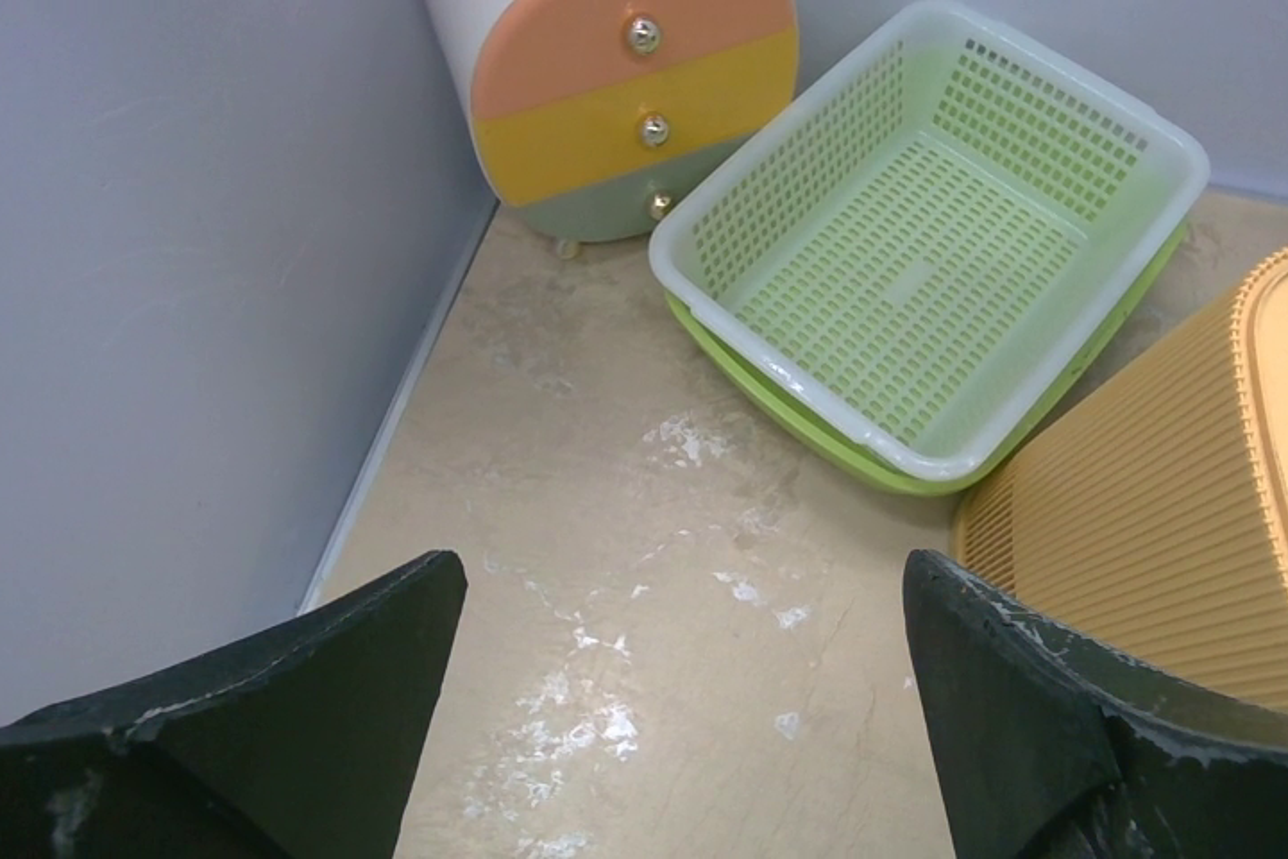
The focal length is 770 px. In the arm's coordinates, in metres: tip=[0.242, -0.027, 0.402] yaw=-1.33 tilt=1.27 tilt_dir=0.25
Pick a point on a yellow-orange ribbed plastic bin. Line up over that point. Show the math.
Yellow-orange ribbed plastic bin: pixel (1228, 519)
Going straight down, the gripper lands at: (713, 722)
Gap right in the image ≈ 0.194 m
Gap up in the image ≈ 0.052 m
Image right, in the arm's axes = (cos(yaw), sin(yaw)) = (cos(-1.33), sin(-1.33)) = (0.238, -0.971)
Image up, in the arm's axes = (-sin(yaw), cos(yaw)) = (0.971, 0.238)
Move = gap right × image right + gap up × image up = 0.194 × (0.238, -0.971) + 0.052 × (0.971, 0.238) = (0.097, -0.176) m
Target = tip + move = (0.242, -0.027) + (0.097, -0.176) = (0.339, -0.203) m
Distance to move = √(0.097² + (-0.176)²) = 0.201 m
Lined up before moving (within 0.02 m)? 0.201 ≥ 0.02, so no
